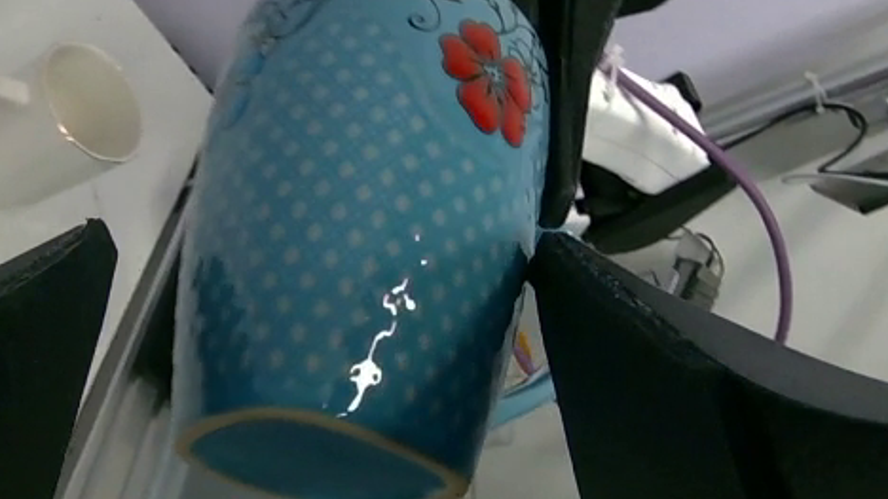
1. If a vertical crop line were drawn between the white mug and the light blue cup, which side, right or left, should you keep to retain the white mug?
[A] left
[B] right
A
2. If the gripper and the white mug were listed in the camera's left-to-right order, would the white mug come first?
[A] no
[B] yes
B
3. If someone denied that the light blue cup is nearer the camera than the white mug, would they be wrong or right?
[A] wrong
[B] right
A
